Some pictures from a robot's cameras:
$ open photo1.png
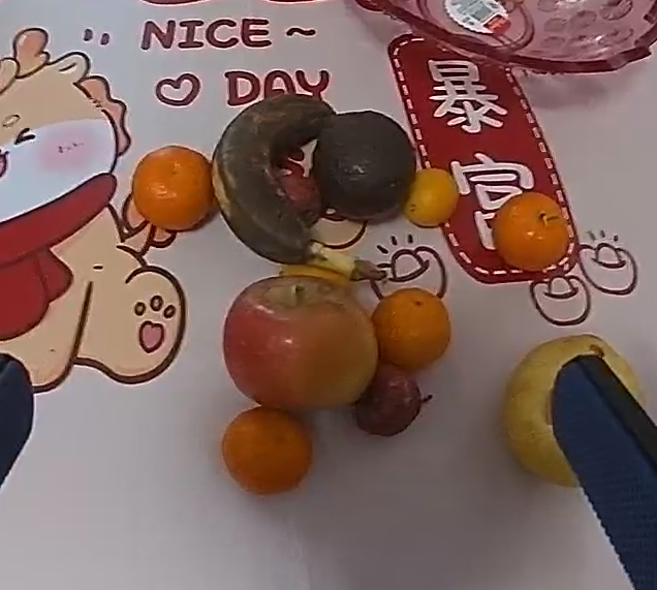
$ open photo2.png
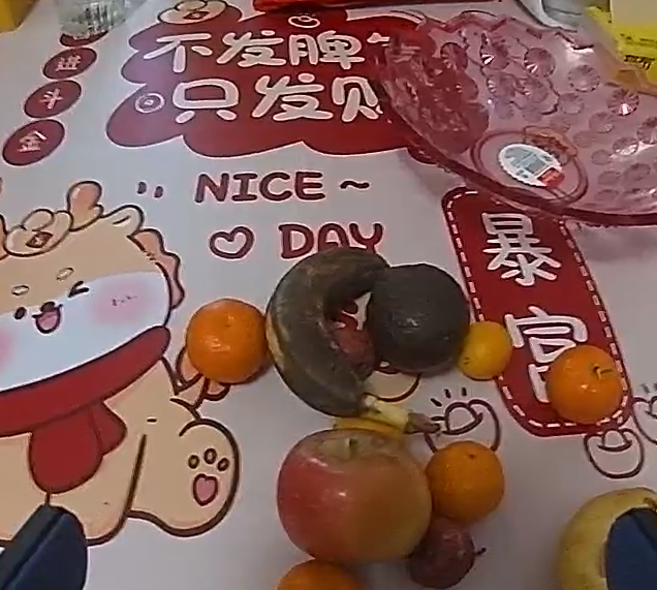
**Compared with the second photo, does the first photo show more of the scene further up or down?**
Down.

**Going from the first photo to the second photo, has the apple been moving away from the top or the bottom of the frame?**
The top.

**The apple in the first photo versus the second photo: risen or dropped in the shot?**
Risen.

